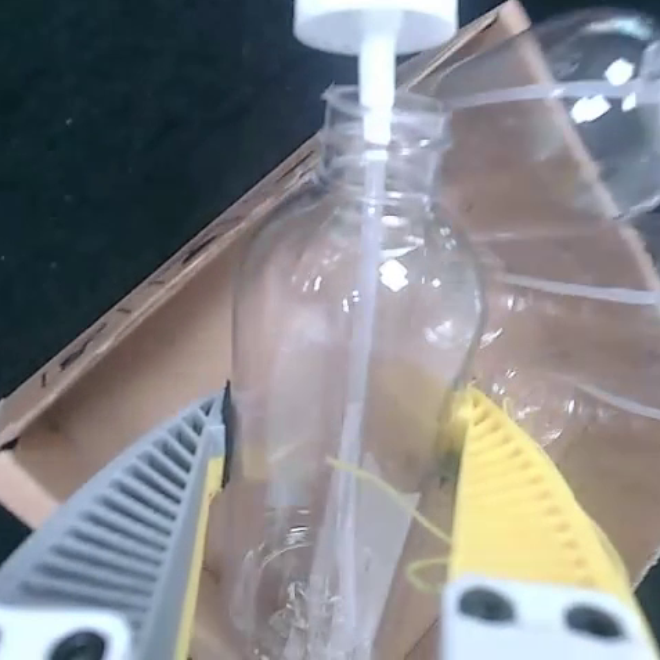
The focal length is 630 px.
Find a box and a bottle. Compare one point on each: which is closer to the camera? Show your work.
Box: at (154, 354), depth ≈ 17.2 cm
Bottle: at (323, 541), depth ≈ 11.2 cm
Depths: 11.2 < 17.2
Closer: bottle
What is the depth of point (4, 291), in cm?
15.9
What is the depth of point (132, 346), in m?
0.170
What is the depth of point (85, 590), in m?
0.082
